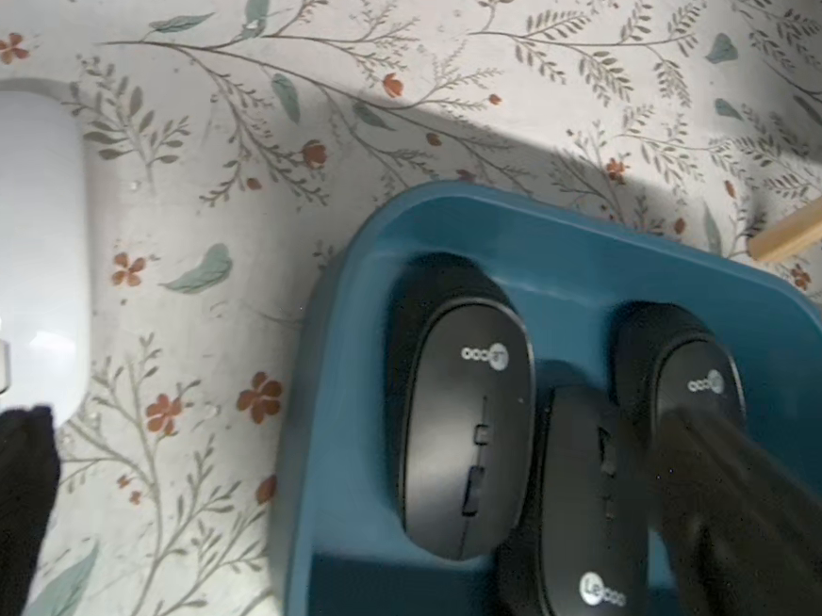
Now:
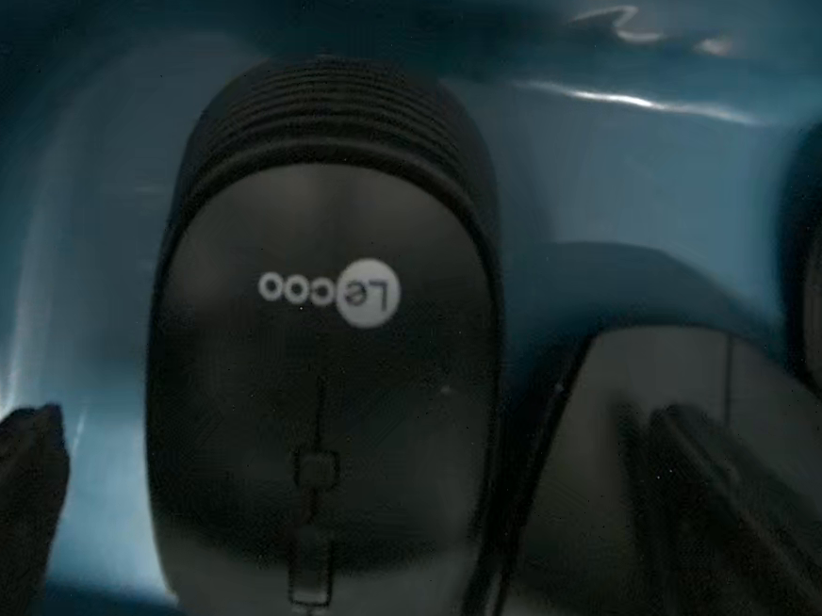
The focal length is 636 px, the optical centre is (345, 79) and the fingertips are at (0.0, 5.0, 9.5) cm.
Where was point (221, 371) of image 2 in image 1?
[447, 394]
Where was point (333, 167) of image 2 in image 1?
[481, 306]
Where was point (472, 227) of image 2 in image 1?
[521, 334]
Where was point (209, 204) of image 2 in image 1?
[440, 320]
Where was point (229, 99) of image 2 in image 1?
[418, 280]
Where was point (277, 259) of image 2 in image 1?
[467, 342]
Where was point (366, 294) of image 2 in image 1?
[498, 357]
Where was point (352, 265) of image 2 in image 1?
[493, 344]
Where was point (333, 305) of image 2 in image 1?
[488, 361]
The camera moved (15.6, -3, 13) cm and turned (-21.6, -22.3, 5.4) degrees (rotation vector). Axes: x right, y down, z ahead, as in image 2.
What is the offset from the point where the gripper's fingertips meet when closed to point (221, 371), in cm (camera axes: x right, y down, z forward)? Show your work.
Match in image 1: (447, 394)
Lens distortion: small
With the camera's turn undone = (447, 394) rotated by (21.6, 22.3, -5.4) degrees = (728, 132)
Disparity in x = 728 - 221 = 507 px
Pixels from centre = 728 - 345 = 383 px
Depth = (focal length · move right - pixels from centre · move ahead) / disparity = (636 · 15.6 - 383 · 13) / 507 = (9921.6 - 4979) / 507 = 4942.6 / 507 = 9.7 cm
Right of the camera ≈ -1.9 cm
Down from the camera ≈ 4.2 cm
Offset = (right, down, depth) - fingertips = (-1.9, 4.2, 9.7) - (0.0, 5.0, 9.5) = (-1.9, -0.8, 0.2) cm
Between the fingers? maybe
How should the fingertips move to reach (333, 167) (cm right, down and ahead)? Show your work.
Match in image 1: (481, 306)
Lens distortion: small
With the camera's turn undone = (481, 306) rotated by (21.6, 22.3, -5.4) degrees = (776, 44)
Disparity in x = 776 - 333 = 443 px
Pixels from centre = 776 - 345 = 431 px
Depth = (focal length · move right - pixels from centre · move ahead) / disparity = (636 · 15.6 - 431 · 13) / 443 = (9921.6 - 5603) / 443 = 4318.6 / 443 = 9.7 cm
Right of the camera = (x - centre x) · depth / focal length = (333 - 345) · 9.7 / 636 = -0.2 cm
Down from the camera = (y - centre y) · depth / focal length = (167 - 79) · 9.7 / 636 = 1.3 cm
Offset = (right, down, depth) - fingertips = (-0.2, 1.3, 9.7) - (0.0, 5.0, 9.5) = (-0.2, -3.7, 0.2) cm
Between the fingers? no
